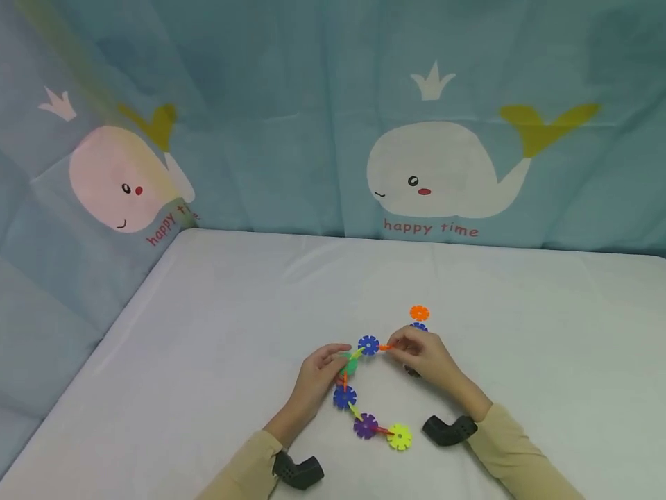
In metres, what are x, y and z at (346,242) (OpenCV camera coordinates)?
(0.031, -0.017, 0.713)

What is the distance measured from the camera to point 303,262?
67.9 centimetres

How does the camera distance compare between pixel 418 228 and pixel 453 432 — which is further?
pixel 418 228

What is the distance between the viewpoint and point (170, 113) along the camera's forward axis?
1.672ft

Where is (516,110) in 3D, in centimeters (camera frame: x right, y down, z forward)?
(24.5, -20.6, 43.0)

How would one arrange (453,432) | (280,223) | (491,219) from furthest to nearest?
1. (280,223)
2. (491,219)
3. (453,432)

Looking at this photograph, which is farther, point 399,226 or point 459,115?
point 399,226

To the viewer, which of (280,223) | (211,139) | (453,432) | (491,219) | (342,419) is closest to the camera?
(453,432)

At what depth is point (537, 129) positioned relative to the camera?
44.4 centimetres

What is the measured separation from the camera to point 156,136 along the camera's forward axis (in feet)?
1.801

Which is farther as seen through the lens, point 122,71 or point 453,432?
point 122,71

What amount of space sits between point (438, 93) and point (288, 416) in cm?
51.1

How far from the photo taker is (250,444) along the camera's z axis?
39.0 centimetres

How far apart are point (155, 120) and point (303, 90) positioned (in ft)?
0.845

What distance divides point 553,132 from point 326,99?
31.8cm

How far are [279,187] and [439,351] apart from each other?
41.5cm

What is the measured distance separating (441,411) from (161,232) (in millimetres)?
650

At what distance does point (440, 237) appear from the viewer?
2.187 feet

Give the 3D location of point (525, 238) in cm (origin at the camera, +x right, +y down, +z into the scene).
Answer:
(37.9, -2.6, 63.5)

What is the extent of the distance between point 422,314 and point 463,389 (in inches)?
6.31

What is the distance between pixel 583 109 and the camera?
416 millimetres

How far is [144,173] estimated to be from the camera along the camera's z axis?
2.143 ft

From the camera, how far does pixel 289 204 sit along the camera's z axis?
645mm
